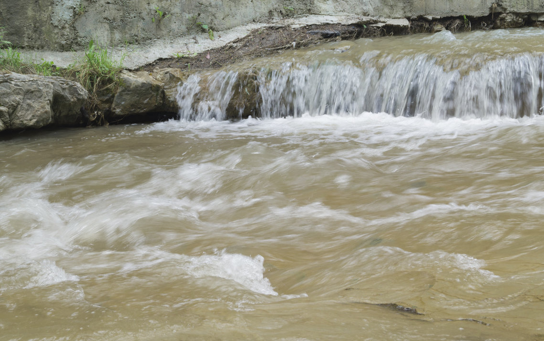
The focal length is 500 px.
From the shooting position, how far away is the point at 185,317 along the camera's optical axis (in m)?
1.59

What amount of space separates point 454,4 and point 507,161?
6527 millimetres

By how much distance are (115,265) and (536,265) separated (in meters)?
1.79

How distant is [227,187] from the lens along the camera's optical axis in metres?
3.74

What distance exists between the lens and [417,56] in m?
6.59

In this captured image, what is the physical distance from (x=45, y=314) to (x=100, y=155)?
3.50 m

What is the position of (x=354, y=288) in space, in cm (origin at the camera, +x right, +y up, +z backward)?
(29, -42, -177)

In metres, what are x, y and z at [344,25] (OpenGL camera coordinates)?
(1.30, 2.58, -8.91)

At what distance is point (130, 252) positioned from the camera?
2.56 meters

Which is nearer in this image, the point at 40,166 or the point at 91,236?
the point at 91,236

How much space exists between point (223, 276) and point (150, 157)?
3.11 metres

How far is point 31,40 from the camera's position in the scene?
759 cm

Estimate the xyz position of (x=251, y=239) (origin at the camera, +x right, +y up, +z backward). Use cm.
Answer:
(-11, -36, -262)

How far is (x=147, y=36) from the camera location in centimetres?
837

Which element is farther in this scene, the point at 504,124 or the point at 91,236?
the point at 504,124

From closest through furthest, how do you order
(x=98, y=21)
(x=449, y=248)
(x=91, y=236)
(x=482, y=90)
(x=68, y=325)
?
(x=68, y=325) < (x=449, y=248) < (x=91, y=236) < (x=482, y=90) < (x=98, y=21)

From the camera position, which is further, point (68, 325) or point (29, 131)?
point (29, 131)

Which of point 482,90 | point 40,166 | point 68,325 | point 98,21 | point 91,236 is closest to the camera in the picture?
point 68,325

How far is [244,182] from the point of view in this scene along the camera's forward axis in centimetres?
378

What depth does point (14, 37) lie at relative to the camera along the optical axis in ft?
24.5

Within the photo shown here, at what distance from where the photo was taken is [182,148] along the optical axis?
5.35 meters

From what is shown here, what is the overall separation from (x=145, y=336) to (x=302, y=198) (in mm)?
1921

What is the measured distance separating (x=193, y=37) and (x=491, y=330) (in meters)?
8.05
